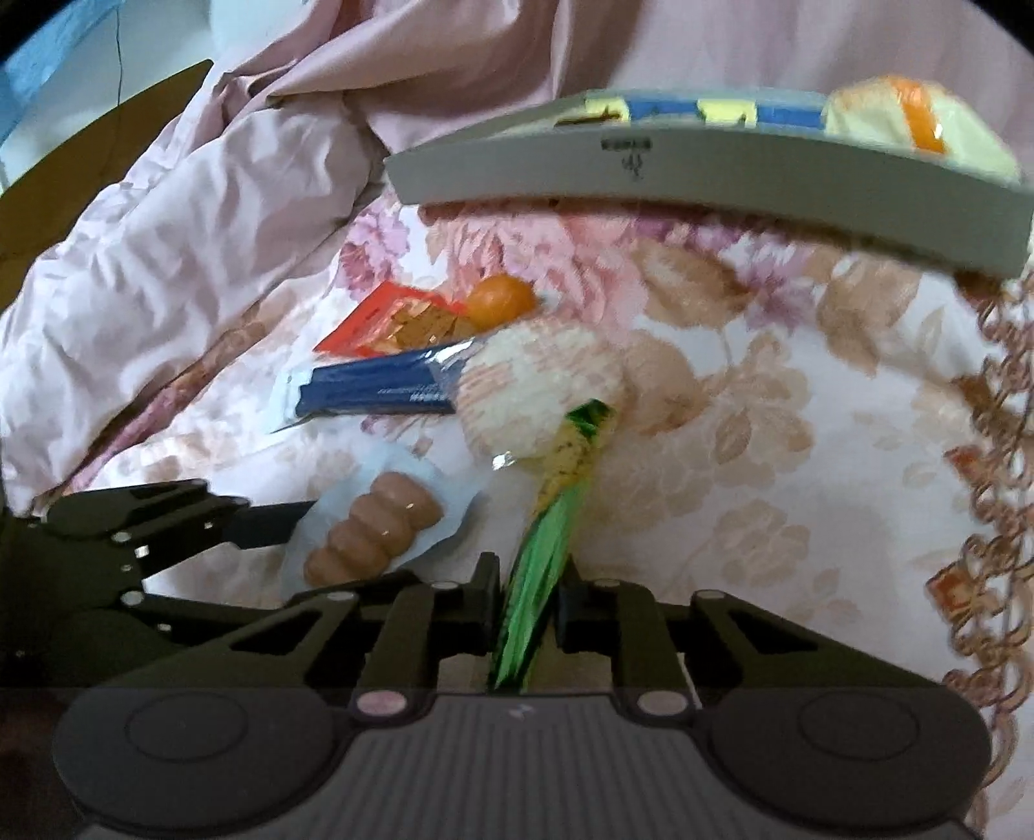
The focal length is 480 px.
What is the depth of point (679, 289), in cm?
21.0
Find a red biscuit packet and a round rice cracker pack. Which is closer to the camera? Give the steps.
Red biscuit packet: at (396, 319), depth ≈ 31.2 cm
Round rice cracker pack: at (536, 369), depth ≈ 20.5 cm
Compare the depths: 20.5 < 31.2
Closer: round rice cracker pack
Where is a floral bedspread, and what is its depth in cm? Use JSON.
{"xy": [791, 459], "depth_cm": 16.6}
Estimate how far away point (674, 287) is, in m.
0.212
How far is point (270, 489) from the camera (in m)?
0.242
